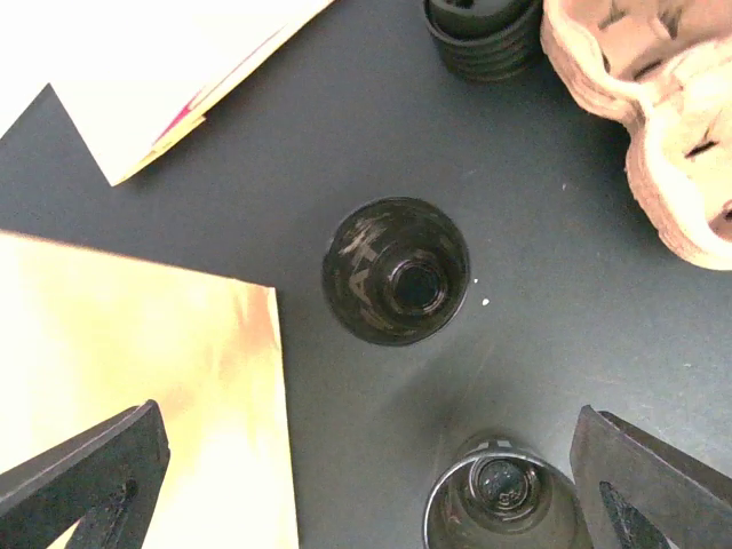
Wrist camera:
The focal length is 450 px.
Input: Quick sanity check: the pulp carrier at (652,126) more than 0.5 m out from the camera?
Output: No.
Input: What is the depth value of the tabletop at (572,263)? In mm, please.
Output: About 322 mm from the camera.
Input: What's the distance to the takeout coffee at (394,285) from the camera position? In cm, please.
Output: Depth: 35.2 cm.
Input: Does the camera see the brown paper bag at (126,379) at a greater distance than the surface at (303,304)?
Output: No.
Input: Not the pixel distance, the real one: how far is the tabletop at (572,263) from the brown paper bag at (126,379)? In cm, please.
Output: My estimate is 29.0 cm.
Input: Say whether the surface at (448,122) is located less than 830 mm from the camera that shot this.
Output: Yes.
